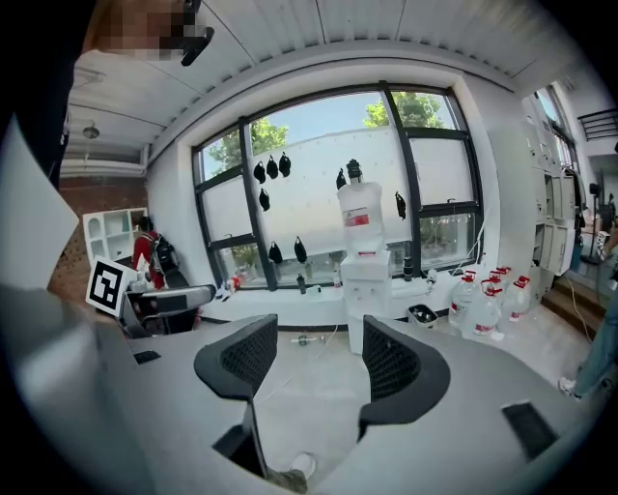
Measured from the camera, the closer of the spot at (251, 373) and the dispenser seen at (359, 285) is the spot at (251, 373).
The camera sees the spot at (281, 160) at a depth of 5 feet.
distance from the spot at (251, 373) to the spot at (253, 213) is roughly 6 feet
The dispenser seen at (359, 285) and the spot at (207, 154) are 8 feet apart.
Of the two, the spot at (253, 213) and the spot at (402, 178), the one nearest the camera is the spot at (402, 178).
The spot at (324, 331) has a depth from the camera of 5 feet.
